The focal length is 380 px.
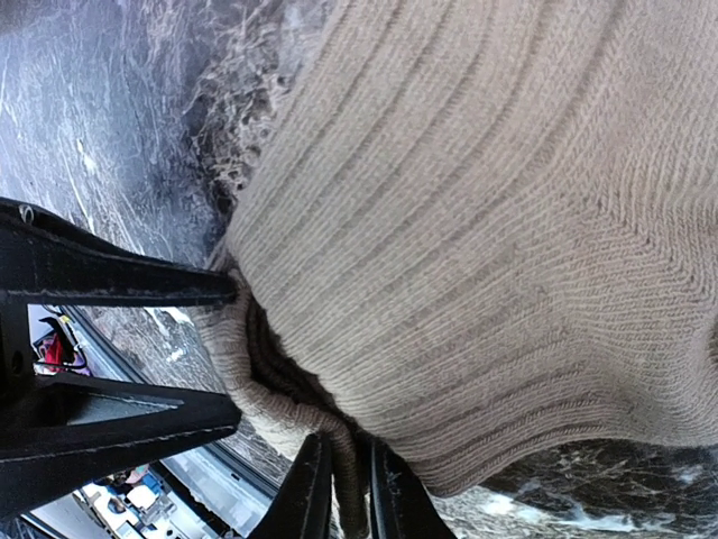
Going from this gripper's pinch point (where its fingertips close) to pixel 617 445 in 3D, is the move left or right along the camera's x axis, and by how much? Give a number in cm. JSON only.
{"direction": "right", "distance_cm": 5.0}

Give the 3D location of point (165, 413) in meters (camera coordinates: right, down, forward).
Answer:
(-0.044, 0.034, 0.080)

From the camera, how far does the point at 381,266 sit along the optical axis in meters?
0.06

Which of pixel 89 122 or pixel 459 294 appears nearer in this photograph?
pixel 459 294

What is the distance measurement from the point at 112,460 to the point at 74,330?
1.552 feet

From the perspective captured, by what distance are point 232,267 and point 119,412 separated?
55 mm

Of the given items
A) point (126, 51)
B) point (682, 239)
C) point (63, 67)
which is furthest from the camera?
point (63, 67)

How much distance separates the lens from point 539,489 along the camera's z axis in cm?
7.2

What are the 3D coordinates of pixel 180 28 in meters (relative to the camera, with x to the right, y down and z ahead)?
(-0.036, -0.051, 0.065)

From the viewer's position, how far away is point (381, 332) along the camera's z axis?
66 millimetres

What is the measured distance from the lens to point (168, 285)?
2.90 inches

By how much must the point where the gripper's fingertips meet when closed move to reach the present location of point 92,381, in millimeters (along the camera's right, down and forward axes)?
(-77, -19, 0)

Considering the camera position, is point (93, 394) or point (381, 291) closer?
point (381, 291)

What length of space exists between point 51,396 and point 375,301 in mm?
102

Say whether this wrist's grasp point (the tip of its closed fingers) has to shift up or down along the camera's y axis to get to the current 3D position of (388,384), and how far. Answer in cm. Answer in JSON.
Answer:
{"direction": "up", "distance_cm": 3.0}

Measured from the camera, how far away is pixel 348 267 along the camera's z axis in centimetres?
6.5

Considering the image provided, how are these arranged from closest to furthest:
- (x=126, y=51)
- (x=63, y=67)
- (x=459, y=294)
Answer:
(x=459, y=294), (x=126, y=51), (x=63, y=67)

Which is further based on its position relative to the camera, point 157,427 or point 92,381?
point 92,381

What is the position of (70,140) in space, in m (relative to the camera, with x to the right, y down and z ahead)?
(-0.122, -0.056, 0.131)

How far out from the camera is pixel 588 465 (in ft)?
0.20

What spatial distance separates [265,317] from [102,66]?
9.1 cm

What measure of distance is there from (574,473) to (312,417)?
0.201ft

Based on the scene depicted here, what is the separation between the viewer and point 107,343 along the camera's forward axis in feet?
0.97

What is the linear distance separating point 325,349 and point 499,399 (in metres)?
0.04

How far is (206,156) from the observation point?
3.13 inches

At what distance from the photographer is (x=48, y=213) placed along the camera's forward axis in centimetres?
8.9

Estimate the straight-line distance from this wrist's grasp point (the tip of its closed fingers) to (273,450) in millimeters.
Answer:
77
